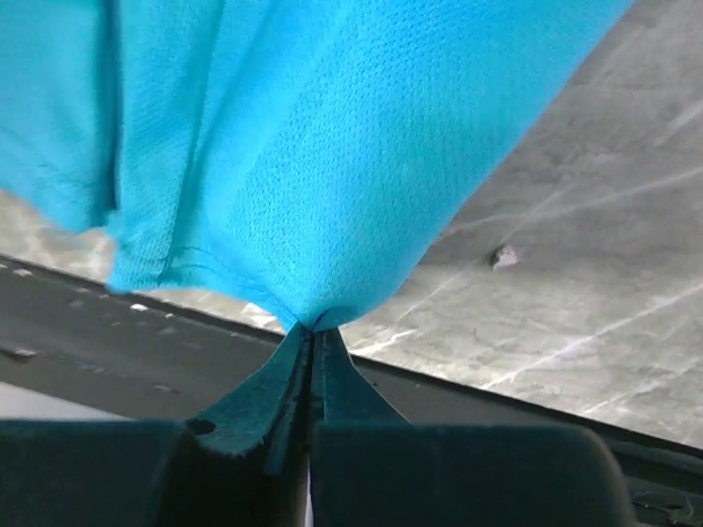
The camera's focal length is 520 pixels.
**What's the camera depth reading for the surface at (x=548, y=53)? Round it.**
Its depth is about 11 centimeters.

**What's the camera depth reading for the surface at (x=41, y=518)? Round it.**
Its depth is about 3 centimeters.

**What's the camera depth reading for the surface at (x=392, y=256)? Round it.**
Its depth is about 14 centimeters.

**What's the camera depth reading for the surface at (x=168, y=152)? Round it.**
Its depth is about 14 centimeters.

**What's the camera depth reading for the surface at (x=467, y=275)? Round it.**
Its depth is about 16 centimeters.

